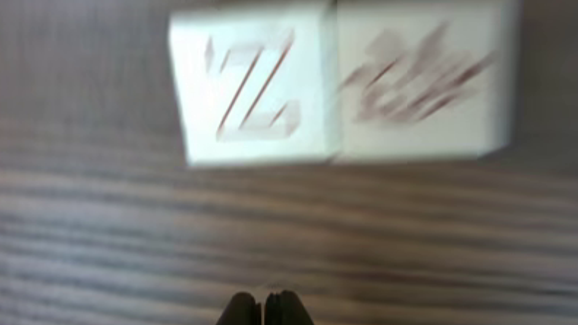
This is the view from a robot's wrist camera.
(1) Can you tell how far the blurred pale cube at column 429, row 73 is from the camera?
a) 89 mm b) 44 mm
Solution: a
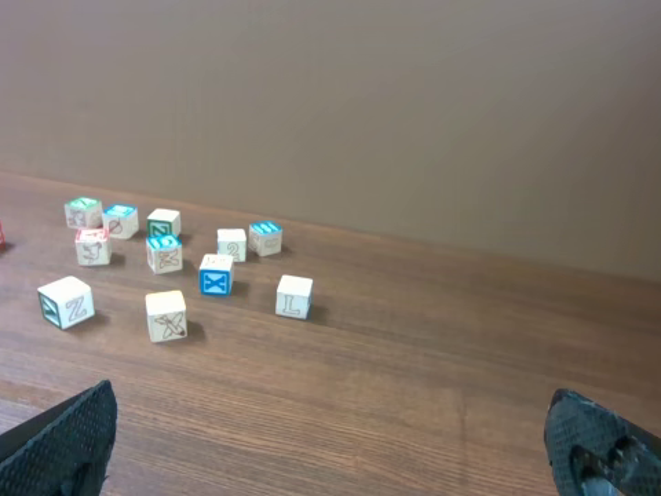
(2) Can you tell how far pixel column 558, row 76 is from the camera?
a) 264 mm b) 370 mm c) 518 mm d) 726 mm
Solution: c
